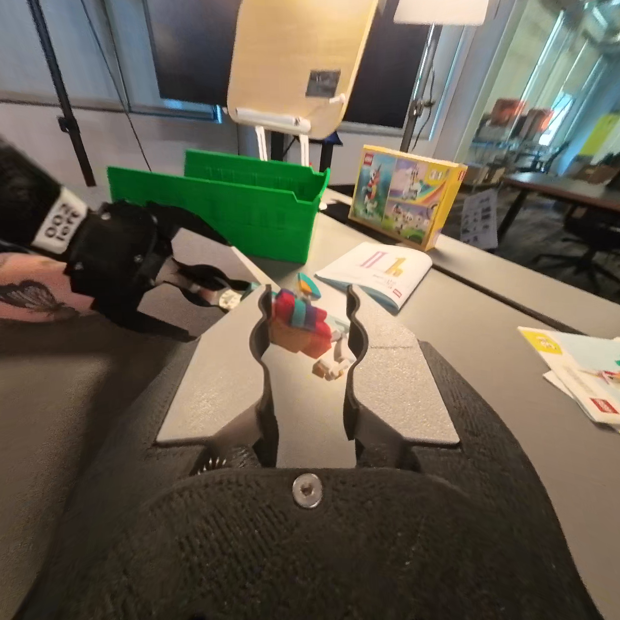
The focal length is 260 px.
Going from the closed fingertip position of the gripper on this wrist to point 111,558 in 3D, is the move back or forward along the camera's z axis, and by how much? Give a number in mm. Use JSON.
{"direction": "back", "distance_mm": 111}

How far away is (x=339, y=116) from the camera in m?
0.452

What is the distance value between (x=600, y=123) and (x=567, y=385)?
6356 mm

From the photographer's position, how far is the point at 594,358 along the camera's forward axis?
287 mm

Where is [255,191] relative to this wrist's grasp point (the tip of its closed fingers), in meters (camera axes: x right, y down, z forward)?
(-0.069, -0.137, 0.176)

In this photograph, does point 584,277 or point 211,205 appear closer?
point 211,205

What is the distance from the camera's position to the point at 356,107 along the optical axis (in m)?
1.694

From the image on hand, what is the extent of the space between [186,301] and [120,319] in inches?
1.80

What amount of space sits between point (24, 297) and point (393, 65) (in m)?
2.276

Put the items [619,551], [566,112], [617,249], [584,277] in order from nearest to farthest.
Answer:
[619,551] < [617,249] < [584,277] < [566,112]

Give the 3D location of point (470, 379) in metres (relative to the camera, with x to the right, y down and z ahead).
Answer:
(0.153, 0.066, 0.248)

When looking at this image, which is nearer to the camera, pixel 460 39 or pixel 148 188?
pixel 148 188

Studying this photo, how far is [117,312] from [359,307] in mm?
165

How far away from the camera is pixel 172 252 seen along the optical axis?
0.183 meters

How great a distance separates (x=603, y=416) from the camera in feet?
0.731

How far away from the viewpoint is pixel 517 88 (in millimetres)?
4382

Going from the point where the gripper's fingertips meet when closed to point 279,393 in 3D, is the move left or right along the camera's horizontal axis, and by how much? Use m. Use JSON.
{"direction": "left", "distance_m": 0.024}

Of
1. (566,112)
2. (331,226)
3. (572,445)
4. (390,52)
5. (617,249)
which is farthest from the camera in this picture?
(566,112)

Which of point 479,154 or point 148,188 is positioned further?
point 479,154

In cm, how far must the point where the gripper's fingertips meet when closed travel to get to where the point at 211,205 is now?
27.1

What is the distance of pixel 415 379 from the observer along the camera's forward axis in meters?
0.078

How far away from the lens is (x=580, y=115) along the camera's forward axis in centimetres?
434.7

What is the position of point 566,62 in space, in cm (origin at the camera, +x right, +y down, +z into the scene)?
(422.5, -408.7, 428.9)

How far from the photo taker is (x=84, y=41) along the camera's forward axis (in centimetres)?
181.2

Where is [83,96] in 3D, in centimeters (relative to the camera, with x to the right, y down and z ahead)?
(-168.0, -158.4, 193.1)

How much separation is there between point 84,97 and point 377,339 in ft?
9.738

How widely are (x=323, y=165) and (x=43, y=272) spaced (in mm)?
1975
